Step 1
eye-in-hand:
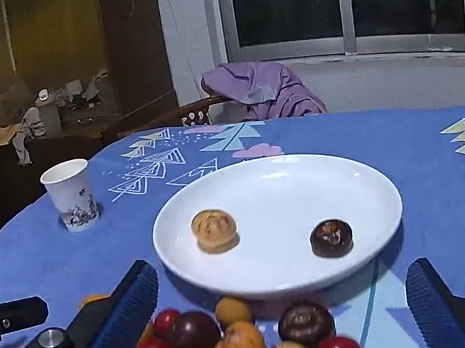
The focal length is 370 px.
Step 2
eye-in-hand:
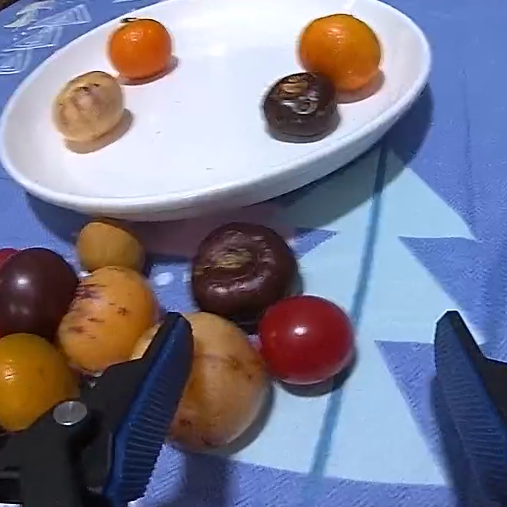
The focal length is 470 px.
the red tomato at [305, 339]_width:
0.030 m
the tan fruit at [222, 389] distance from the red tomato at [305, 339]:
0.030 m
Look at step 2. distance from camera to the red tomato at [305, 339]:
0.138 m
